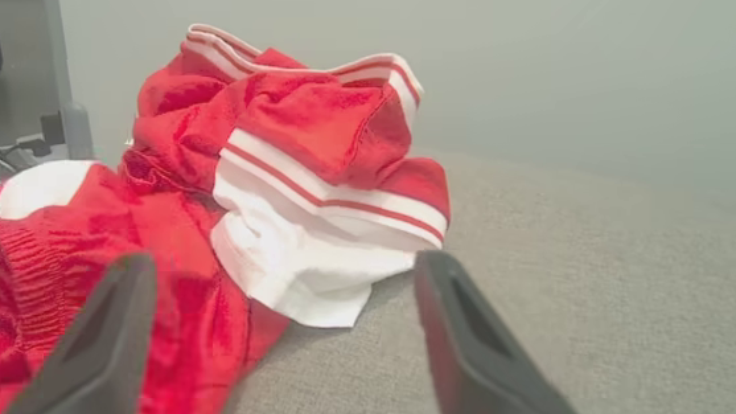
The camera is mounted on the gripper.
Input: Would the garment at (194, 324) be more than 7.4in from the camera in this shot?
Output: yes
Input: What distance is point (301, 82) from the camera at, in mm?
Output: 339mm
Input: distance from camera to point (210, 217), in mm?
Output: 323mm
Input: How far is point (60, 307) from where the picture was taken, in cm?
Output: 22.6cm
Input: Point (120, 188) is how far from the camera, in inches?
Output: 12.5in
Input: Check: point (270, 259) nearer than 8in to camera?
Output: no
